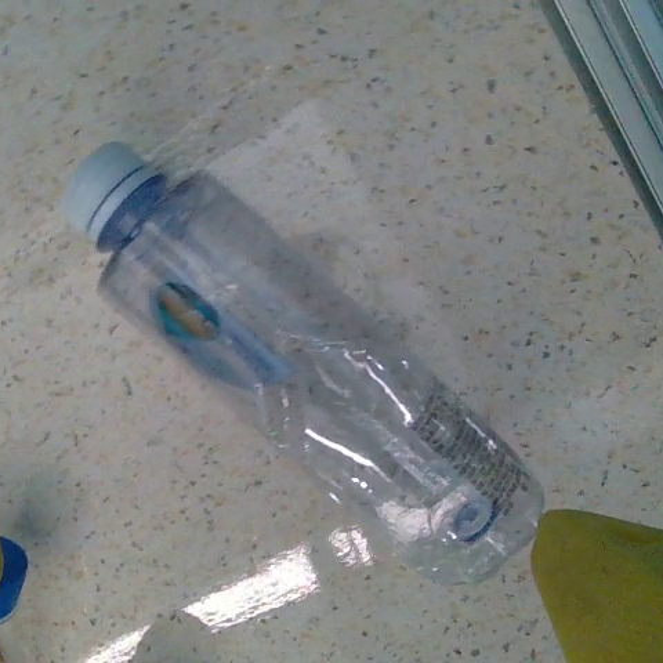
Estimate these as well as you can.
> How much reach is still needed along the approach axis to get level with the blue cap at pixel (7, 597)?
6.7 cm.
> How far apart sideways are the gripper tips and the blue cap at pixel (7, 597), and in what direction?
Left by 9.4 cm.
